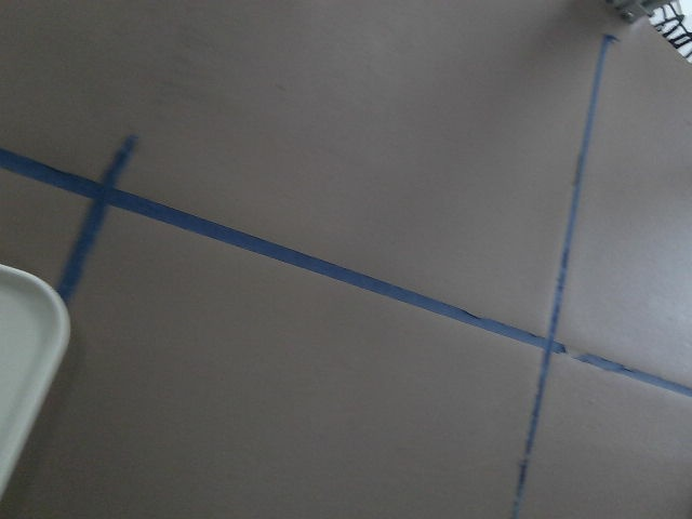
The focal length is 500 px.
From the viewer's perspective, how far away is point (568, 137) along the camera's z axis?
589 mm

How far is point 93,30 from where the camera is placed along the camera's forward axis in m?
0.304

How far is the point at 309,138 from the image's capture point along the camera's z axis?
390 mm

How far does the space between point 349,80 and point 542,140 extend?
26.1 cm

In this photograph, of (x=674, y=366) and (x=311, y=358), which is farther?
(x=674, y=366)

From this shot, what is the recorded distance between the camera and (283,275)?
1.230ft

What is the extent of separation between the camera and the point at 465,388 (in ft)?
1.585

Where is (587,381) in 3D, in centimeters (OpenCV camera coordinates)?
(27.8, 13.7, 57.9)

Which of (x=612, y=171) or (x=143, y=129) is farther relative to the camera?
(x=612, y=171)

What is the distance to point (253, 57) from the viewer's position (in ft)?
1.197

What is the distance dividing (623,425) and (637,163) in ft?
1.089

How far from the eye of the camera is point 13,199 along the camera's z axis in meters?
0.280

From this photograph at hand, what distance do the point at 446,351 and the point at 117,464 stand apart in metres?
0.287

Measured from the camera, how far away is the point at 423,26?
461 mm

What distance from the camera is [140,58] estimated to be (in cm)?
31.9

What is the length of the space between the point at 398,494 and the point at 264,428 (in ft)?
0.490

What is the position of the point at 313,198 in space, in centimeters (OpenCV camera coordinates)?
(-2.6, -5.0, 39.0)

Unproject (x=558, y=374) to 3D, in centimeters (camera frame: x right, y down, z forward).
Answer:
(23.5, 12.5, 55.8)

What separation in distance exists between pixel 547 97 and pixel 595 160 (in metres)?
0.106

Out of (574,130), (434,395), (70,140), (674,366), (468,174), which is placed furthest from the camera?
(674,366)

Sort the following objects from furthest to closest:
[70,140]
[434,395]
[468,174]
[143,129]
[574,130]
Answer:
[574,130] → [468,174] → [434,395] → [143,129] → [70,140]

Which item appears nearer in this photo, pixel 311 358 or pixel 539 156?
pixel 311 358

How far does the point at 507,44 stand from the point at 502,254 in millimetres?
222
